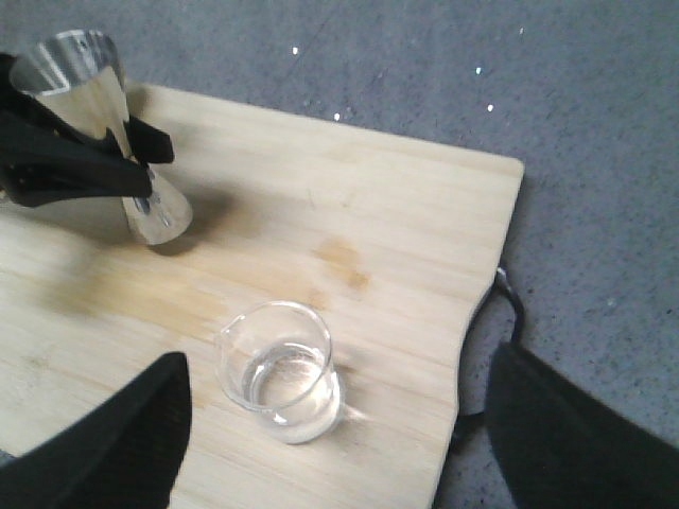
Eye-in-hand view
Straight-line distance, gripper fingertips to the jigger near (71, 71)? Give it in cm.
21.4 centimeters
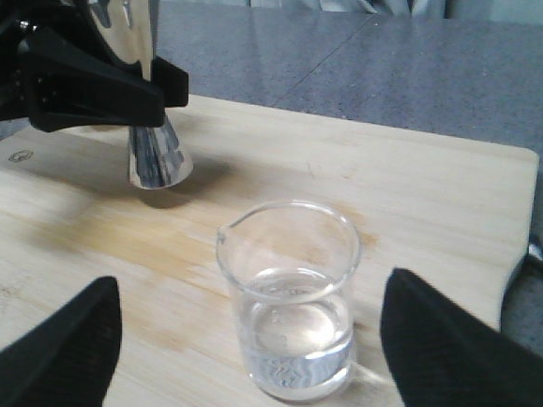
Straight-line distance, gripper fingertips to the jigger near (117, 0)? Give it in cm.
16.4 centimeters
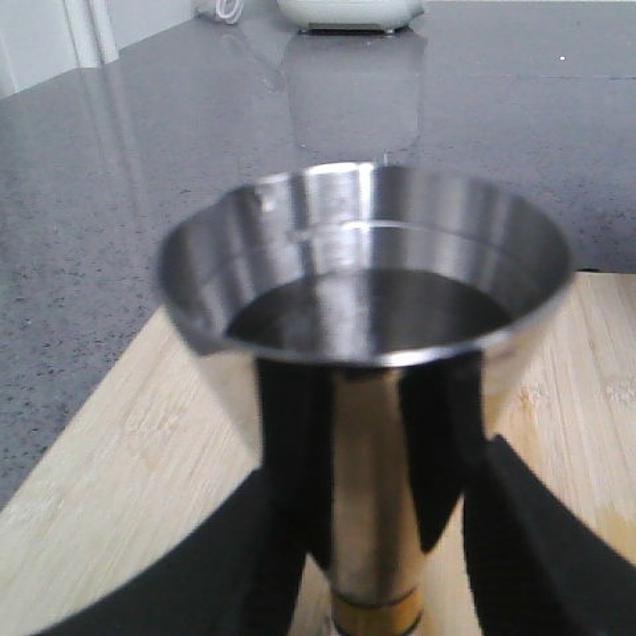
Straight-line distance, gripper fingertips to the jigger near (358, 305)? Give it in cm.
3.9 centimeters
